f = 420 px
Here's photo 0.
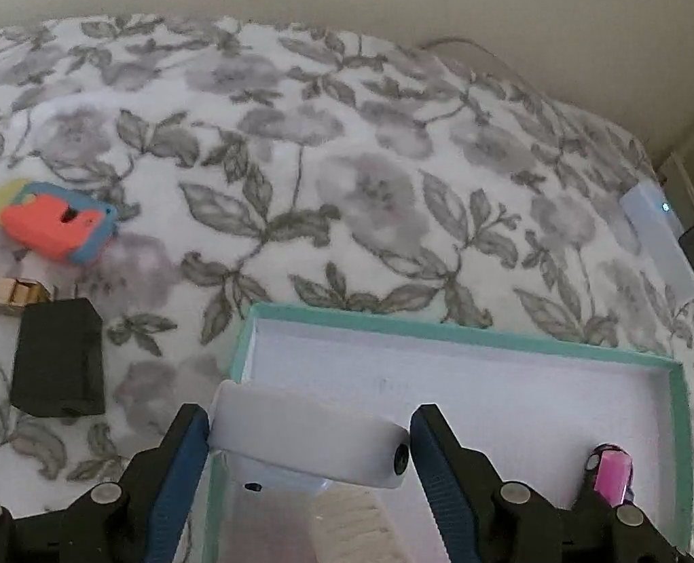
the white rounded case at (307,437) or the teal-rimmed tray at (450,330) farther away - The teal-rimmed tray.
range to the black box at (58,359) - 14.8 cm.
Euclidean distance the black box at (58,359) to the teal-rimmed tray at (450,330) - 18.1 cm.
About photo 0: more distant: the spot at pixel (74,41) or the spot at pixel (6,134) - The spot at pixel (74,41).
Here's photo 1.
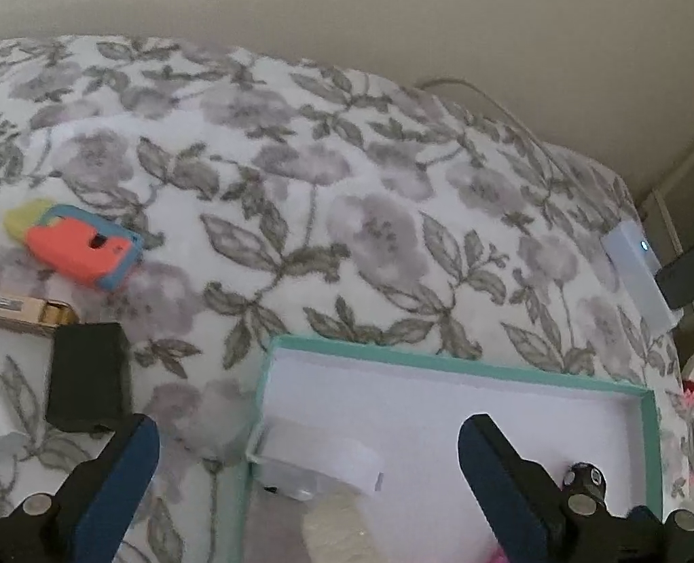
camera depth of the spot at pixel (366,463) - 16.5 cm.
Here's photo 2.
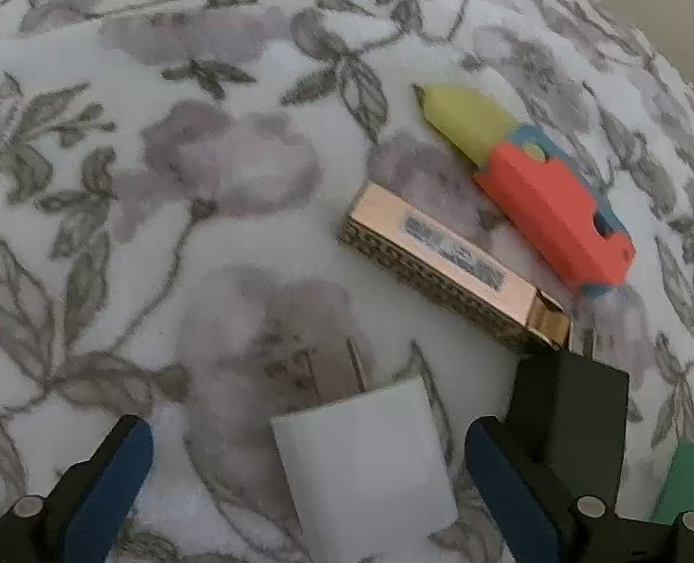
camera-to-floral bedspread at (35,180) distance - 12.0 cm.
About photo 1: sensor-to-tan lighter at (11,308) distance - 17.4 cm.
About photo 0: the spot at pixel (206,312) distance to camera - 20.2 cm.
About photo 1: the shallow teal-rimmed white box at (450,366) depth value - 22.3 cm.
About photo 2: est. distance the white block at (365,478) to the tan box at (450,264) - 6.4 cm.
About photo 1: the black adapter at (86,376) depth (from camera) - 16.5 cm.
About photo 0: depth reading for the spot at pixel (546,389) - 21.9 cm.
